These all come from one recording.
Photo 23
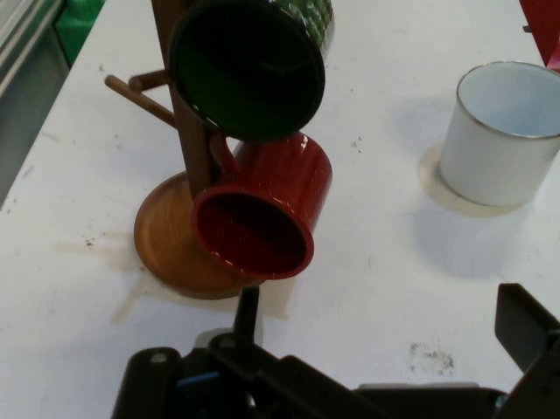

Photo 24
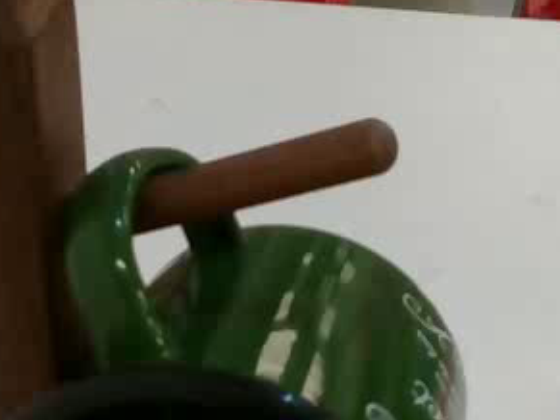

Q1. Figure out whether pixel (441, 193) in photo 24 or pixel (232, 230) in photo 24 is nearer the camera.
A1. Pixel (232, 230) in photo 24.

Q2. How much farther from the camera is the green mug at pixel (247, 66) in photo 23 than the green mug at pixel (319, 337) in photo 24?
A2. 159 mm.

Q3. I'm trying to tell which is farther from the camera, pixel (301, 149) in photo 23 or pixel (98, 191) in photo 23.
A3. Pixel (98, 191) in photo 23.

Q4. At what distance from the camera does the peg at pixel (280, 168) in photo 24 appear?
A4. 190 mm.

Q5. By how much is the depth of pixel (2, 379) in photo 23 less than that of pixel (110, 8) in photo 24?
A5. 379 mm.

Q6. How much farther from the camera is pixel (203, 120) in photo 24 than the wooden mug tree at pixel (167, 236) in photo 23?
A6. 217 mm.

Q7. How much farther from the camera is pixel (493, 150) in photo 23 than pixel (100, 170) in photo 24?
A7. 259 mm.

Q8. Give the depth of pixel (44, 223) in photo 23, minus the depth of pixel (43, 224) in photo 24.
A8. 317 mm.

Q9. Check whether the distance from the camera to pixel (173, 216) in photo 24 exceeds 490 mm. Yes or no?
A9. No.

